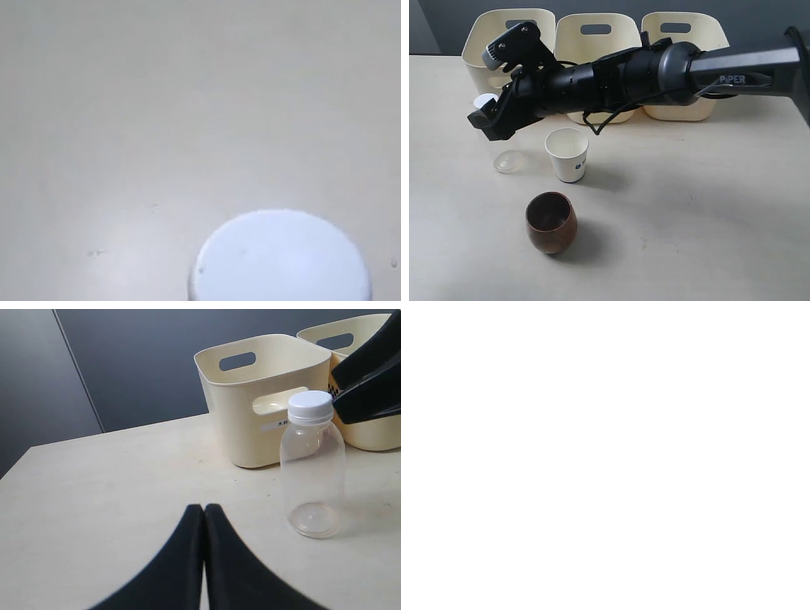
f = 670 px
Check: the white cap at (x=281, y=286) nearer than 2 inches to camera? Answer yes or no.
No.
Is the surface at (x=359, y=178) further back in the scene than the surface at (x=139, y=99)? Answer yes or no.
No.
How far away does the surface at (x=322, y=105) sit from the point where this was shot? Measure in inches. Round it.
16
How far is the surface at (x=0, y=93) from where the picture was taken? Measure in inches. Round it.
18
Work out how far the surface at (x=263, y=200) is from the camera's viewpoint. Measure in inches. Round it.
14
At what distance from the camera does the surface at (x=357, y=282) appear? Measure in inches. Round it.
5
